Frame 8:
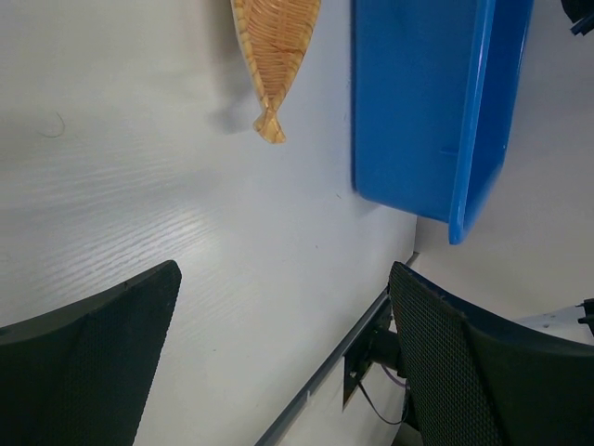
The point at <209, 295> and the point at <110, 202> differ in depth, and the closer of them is the point at <110, 202>.
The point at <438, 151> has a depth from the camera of 386 mm.
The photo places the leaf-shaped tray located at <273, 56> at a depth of 273 mm.
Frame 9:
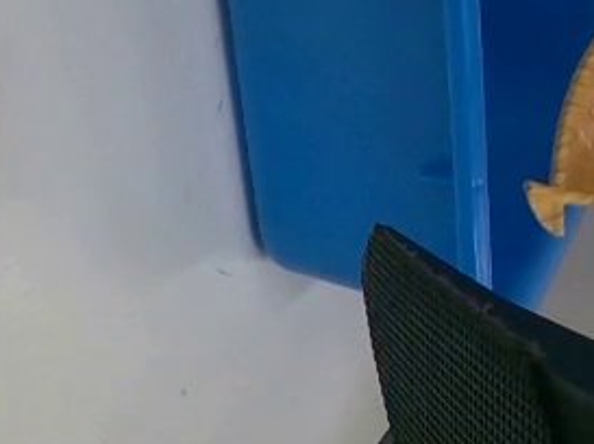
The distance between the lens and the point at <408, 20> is 401 mm.
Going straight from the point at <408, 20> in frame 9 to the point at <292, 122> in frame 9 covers 96 mm.
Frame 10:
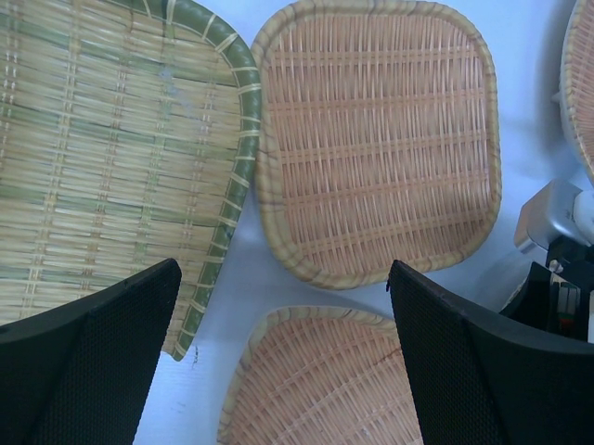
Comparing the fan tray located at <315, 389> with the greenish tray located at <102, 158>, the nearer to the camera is the greenish tray.
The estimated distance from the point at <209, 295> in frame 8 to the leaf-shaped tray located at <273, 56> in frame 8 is 196 mm.
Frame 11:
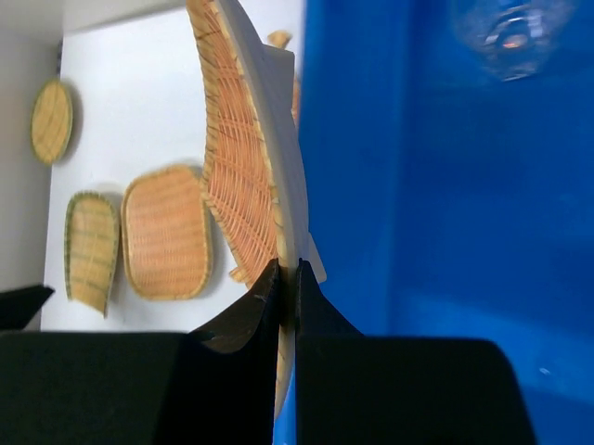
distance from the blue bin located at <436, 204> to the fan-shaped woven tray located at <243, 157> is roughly 236 mm
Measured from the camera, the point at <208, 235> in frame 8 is 289 mm away.
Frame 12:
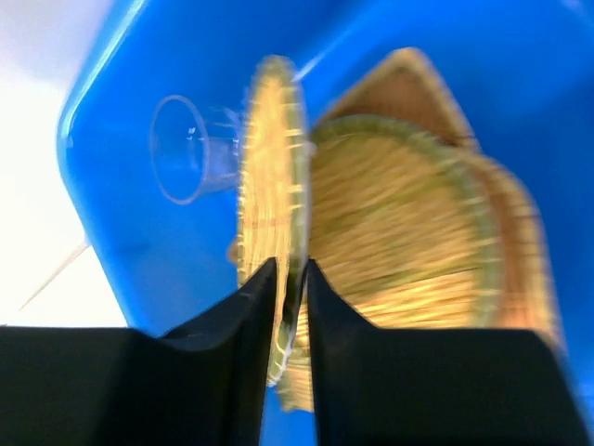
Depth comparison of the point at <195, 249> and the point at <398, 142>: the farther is the point at <195, 249>.
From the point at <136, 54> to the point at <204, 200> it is 133 mm.
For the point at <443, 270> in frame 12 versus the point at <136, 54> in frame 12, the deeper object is the point at <136, 54> in frame 12.
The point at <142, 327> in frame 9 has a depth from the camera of 438 mm.
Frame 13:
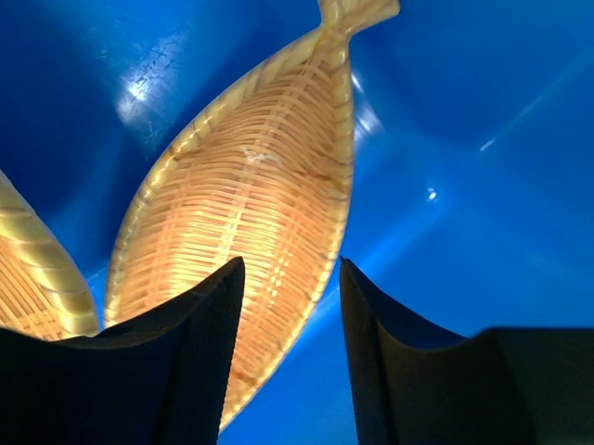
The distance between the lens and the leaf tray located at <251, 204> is 184 mm.
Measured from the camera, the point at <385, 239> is 242 mm away.
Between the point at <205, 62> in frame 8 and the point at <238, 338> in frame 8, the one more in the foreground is the point at <205, 62> in frame 8.
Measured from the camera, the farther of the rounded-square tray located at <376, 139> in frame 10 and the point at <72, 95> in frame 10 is the rounded-square tray located at <376, 139> in frame 10.
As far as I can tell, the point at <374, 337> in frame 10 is 269 mm from the camera.
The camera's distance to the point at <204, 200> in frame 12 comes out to 333 mm.
